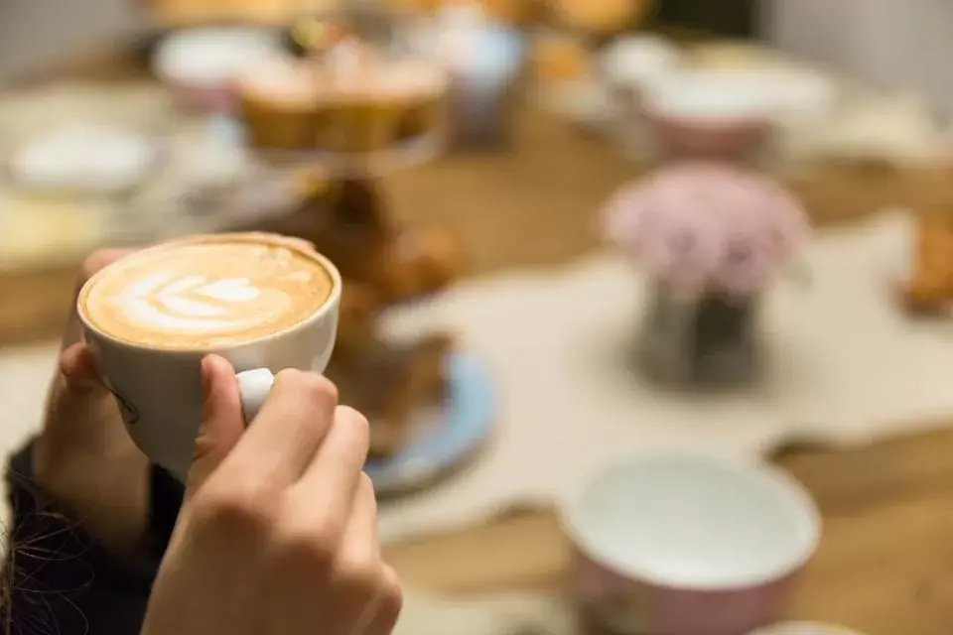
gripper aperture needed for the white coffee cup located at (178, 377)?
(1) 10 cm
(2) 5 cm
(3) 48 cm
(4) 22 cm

1

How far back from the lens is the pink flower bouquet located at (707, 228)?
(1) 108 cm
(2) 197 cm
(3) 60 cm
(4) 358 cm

1

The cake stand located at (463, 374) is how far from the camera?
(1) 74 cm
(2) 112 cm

2

